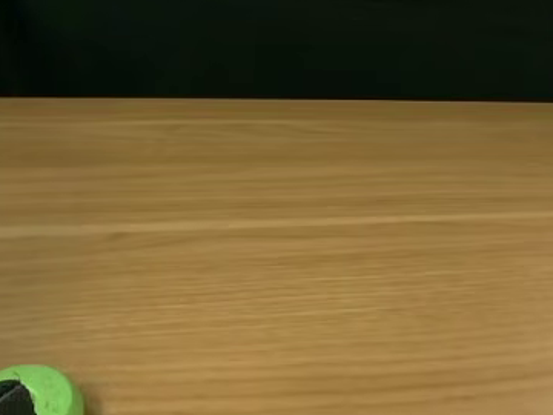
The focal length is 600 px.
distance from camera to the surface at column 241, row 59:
698 mm
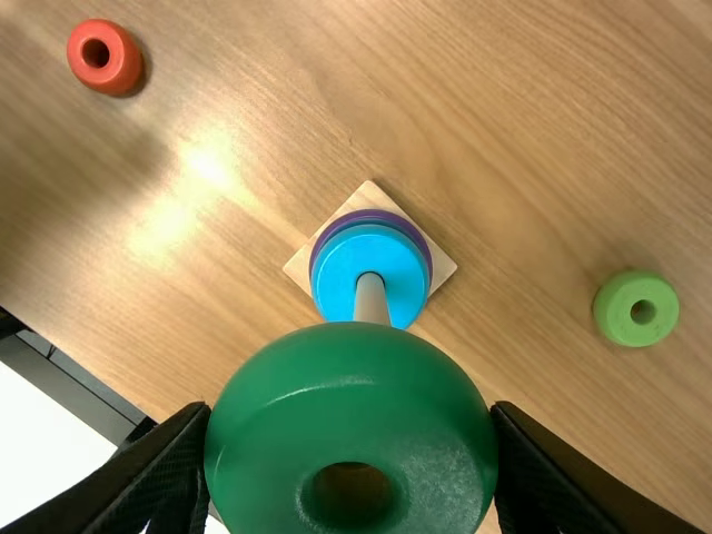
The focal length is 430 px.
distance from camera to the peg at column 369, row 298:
185 mm
